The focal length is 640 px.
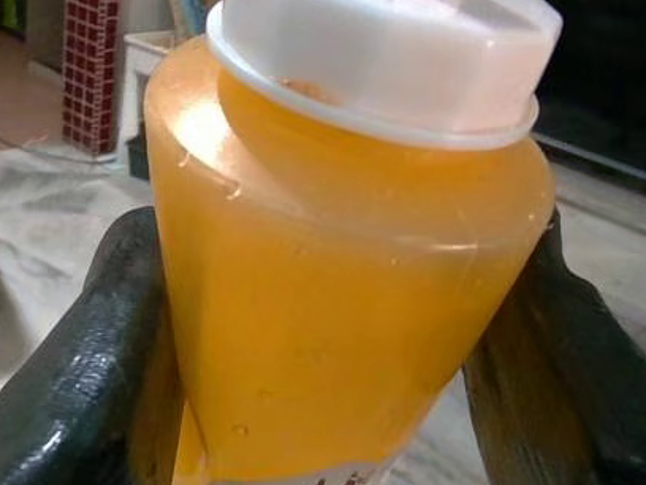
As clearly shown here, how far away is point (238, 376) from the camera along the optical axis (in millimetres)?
73

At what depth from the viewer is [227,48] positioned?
0.202 ft

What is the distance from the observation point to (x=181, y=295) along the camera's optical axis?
67 mm

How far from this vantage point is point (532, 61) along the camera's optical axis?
0.07m

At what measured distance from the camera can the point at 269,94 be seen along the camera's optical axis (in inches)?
2.27

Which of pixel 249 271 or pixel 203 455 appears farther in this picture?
pixel 203 455

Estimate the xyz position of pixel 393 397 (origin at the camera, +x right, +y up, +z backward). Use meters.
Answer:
(0.008, -0.018, -0.079)

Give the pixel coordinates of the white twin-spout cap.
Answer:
[385, 24]

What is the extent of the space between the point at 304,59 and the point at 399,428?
56mm

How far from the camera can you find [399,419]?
0.288ft

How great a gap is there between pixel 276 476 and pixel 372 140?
0.05 m

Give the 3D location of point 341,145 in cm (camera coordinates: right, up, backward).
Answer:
(0.2, 0.9, -6.0)

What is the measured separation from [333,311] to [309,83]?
0.073 feet

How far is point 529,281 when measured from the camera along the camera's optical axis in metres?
0.08

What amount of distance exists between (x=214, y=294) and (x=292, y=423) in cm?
2.3

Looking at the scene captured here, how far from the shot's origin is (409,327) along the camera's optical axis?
6.7cm
